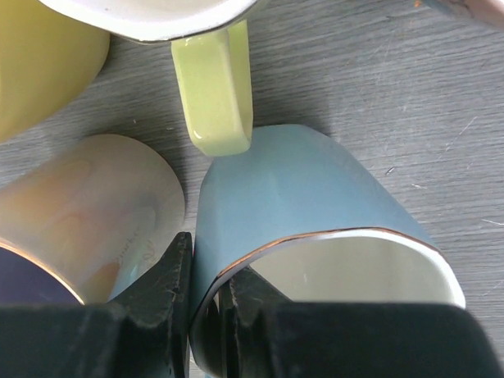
Sliding the peach mug at (75, 206) straight sideways in the image until it meets the light blue mug at (305, 198), which direction would it travel: left or right?
[A] right
[B] left
[A]
Nudge the peach mug at (75, 206) a little rightward in the picture: are the light blue mug at (305, 198) and the peach mug at (75, 206) then closer together or further apart?
[A] further apart
[B] closer together
[B]
